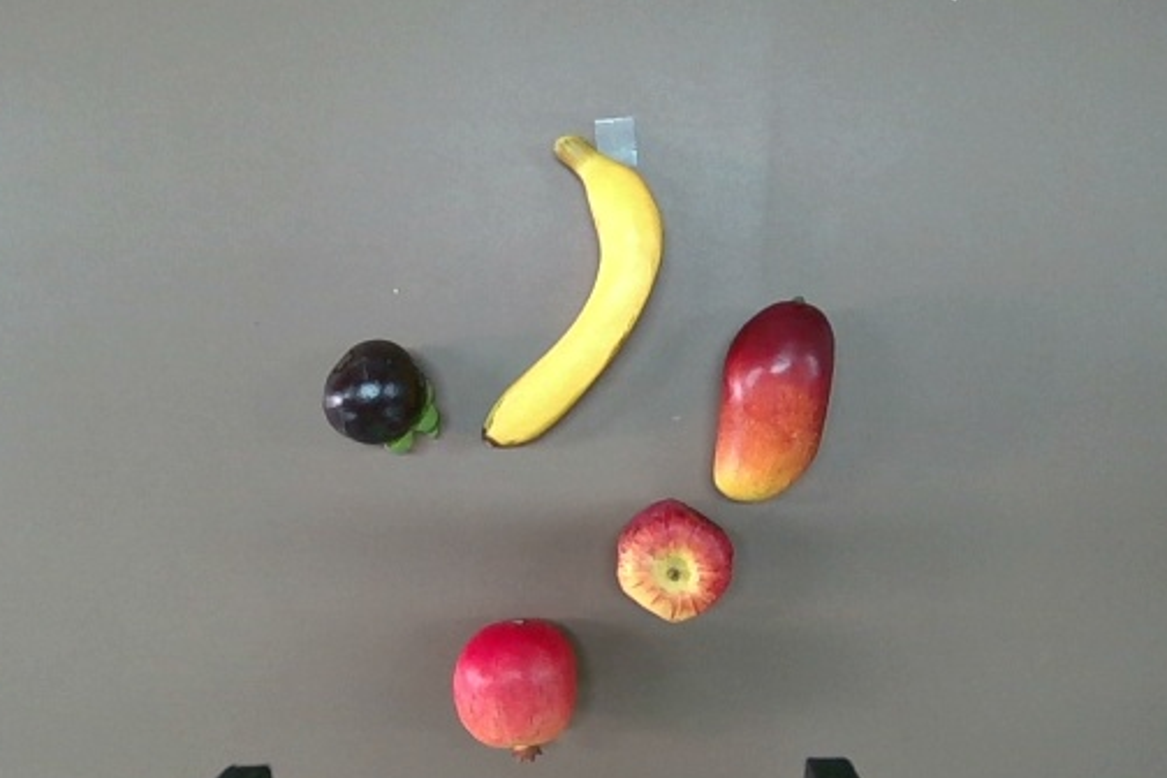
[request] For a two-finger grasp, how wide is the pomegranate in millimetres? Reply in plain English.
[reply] 72 millimeters, roughly.
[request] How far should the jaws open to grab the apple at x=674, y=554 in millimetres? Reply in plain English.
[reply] It's about 67 millimeters across.
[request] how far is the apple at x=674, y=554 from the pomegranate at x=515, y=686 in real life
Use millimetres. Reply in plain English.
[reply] They're about 120 millimeters apart.
